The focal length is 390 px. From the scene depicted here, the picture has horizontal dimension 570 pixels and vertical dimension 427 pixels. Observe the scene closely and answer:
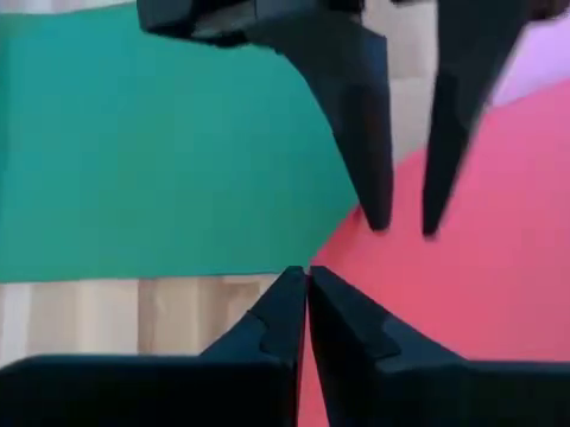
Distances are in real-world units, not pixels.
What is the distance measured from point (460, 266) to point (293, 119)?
0.151 m

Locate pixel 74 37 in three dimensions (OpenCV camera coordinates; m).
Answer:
(-0.181, -0.151, 0.323)

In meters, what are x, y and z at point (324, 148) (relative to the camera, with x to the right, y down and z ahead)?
(0.028, -0.046, 0.276)

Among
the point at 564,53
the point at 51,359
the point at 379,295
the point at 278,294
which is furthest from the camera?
the point at 564,53

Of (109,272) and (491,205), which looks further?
(109,272)

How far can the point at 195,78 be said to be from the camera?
0.986ft

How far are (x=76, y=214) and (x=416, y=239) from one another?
0.248 metres

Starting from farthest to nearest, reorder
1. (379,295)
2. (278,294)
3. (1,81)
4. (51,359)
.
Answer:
1. (1,81)
2. (379,295)
3. (278,294)
4. (51,359)

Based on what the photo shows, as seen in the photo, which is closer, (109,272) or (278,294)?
(278,294)

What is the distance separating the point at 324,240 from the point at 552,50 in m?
0.207

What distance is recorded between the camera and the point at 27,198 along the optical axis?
296 mm

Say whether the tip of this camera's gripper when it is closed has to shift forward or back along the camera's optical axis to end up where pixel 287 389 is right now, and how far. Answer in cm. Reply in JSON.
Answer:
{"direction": "back", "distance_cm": 7.4}

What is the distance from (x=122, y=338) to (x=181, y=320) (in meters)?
0.044

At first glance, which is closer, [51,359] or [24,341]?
[51,359]

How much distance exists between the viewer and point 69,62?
1.042 feet

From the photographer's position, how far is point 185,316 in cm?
26.4

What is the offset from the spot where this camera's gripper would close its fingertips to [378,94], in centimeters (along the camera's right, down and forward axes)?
(2.5, -6.1, 2.2)

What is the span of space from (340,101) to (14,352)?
29.6 cm

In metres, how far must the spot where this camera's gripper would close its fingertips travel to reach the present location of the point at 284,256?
0.154

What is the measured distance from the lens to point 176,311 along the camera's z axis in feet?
0.870

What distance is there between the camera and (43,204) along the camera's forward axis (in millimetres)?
293

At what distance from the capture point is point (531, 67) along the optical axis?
271mm

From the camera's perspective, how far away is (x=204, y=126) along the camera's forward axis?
291mm

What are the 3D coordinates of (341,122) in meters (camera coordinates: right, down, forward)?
(0.018, -0.030, 0.127)

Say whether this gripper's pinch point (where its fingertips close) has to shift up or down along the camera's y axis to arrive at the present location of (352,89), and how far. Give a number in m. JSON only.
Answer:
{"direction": "up", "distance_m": 0.059}

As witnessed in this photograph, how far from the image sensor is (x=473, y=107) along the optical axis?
109mm
